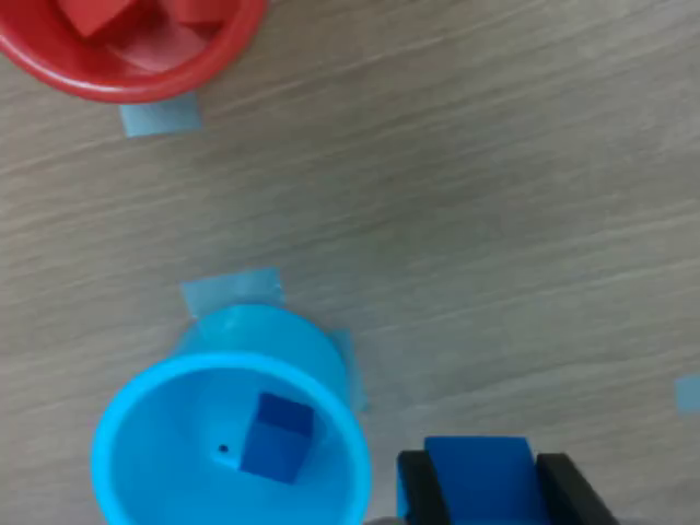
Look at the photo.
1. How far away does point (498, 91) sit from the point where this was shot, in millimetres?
275mm
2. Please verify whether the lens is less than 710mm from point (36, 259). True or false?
True
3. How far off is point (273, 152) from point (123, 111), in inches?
2.5in
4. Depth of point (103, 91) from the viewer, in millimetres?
203mm
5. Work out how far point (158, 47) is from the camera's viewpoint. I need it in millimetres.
265mm
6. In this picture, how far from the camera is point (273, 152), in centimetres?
28.2cm
